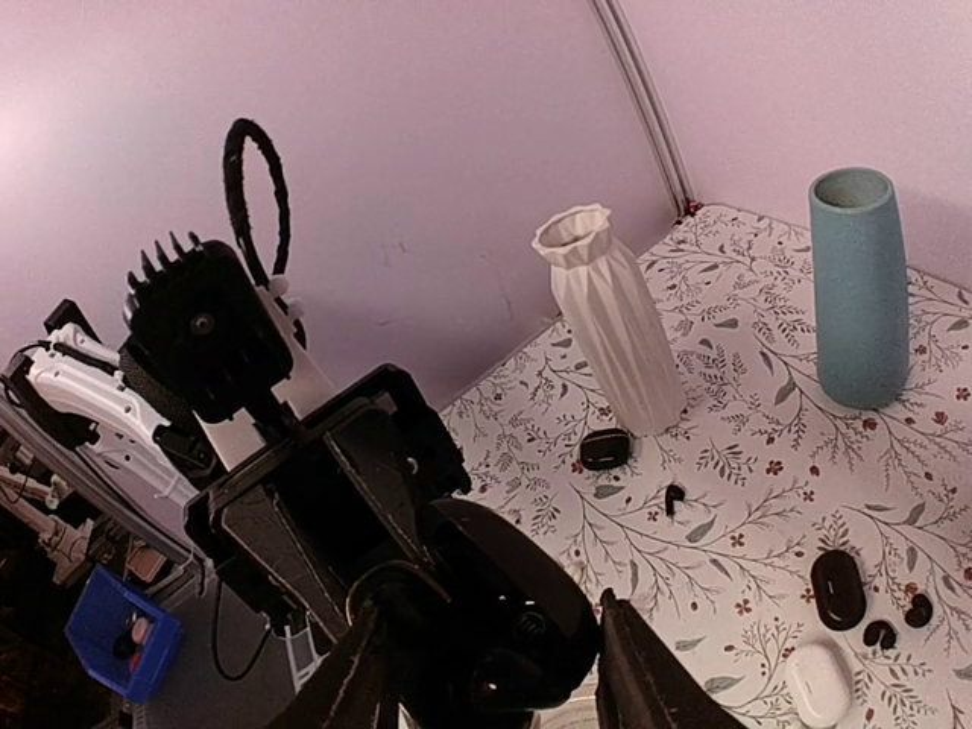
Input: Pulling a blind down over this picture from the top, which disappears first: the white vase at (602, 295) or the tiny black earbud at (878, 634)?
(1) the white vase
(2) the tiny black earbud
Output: 1
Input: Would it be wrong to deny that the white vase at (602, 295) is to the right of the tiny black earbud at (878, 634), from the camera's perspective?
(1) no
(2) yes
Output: 1
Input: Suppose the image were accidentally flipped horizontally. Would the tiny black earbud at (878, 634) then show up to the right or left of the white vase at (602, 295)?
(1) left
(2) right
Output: 1
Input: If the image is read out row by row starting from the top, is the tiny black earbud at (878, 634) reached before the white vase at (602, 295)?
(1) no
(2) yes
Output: 1
